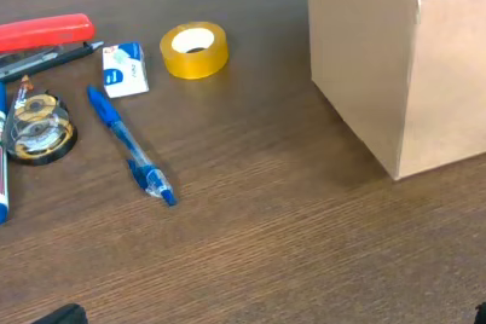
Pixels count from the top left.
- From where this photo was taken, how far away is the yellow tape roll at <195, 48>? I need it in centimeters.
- 32.0 cm
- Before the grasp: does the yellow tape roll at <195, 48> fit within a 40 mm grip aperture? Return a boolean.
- false
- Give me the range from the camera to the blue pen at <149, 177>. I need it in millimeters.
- 254 mm
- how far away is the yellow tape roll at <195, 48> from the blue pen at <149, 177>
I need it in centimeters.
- 12.6 cm
